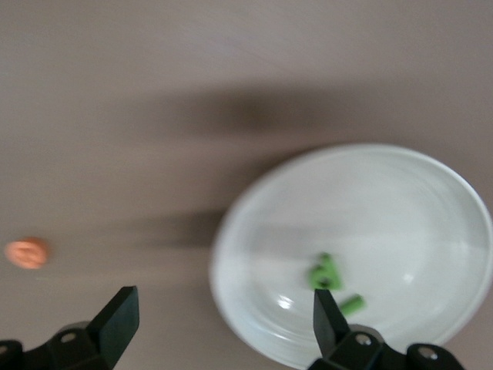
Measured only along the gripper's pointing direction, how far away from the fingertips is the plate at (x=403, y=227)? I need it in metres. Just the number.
0.058
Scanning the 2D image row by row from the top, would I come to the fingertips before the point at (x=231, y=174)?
no
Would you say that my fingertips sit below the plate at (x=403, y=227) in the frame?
yes
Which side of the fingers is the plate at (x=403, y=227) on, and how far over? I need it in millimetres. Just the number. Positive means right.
126
